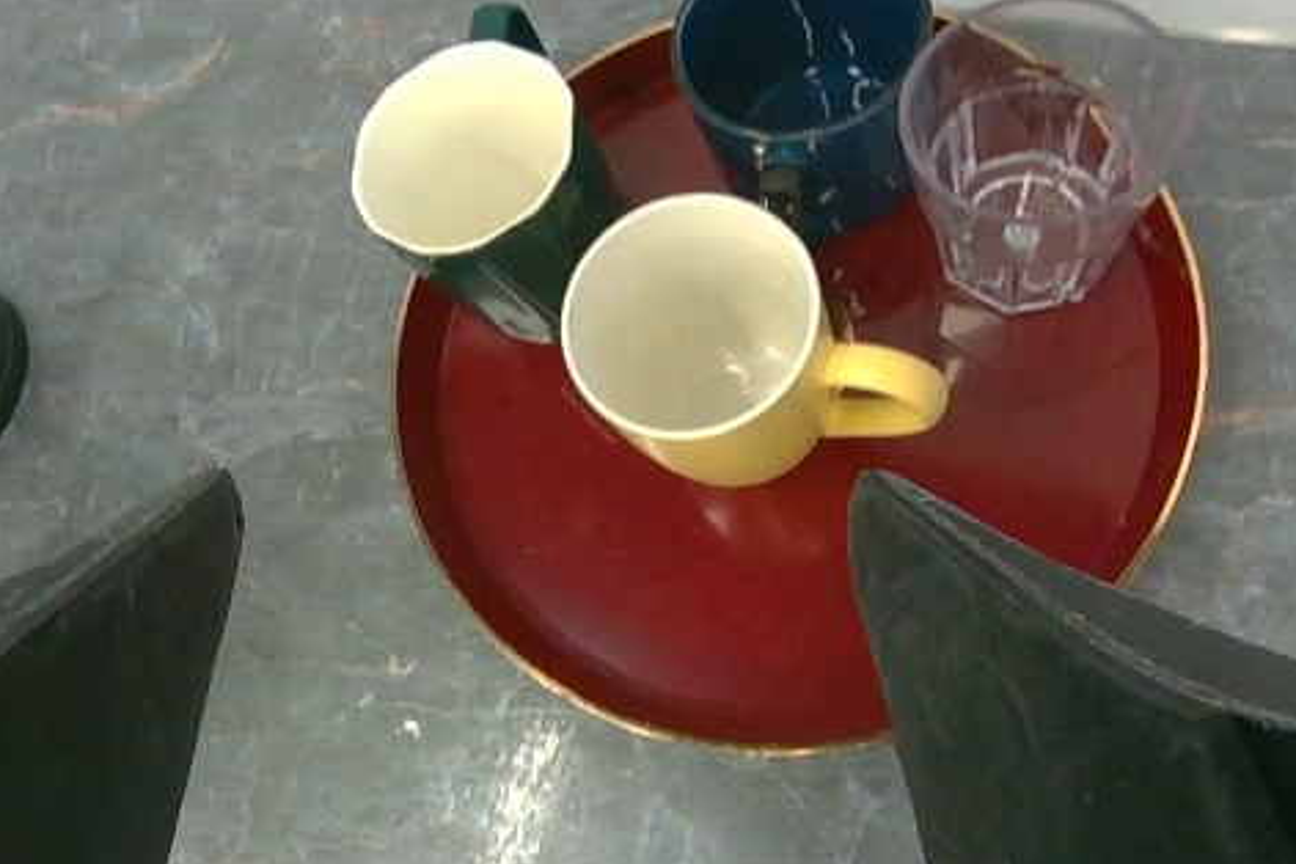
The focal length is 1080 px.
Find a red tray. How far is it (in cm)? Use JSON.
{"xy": [590, 592], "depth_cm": 41.3}
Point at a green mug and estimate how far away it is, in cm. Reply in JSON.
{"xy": [480, 182], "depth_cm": 36.7}
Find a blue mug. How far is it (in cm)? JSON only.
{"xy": [804, 31], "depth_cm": 41.9}
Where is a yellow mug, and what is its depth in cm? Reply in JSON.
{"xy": [714, 334], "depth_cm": 35.1}
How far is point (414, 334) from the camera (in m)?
0.46
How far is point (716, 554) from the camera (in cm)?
40.3
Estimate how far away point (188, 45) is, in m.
0.61
